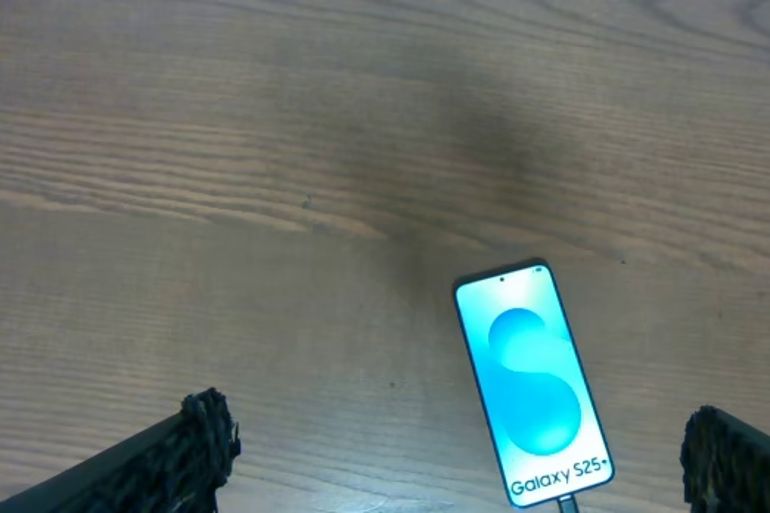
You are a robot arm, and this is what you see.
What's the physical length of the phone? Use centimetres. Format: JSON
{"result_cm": 16.2}
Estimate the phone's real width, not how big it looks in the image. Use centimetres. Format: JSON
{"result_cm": 7.4}
